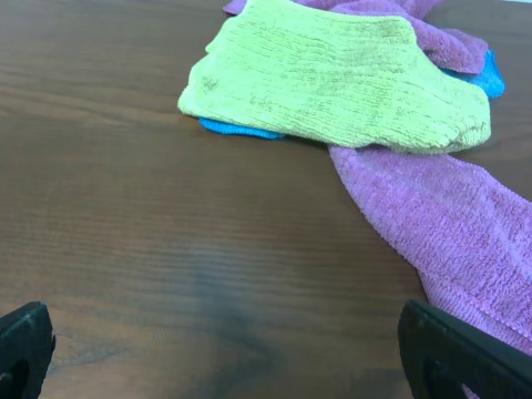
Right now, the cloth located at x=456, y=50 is 34.3 cm from the gripper tips.
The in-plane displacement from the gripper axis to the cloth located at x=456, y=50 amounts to 20.6 cm to the right and 5.9 cm up.
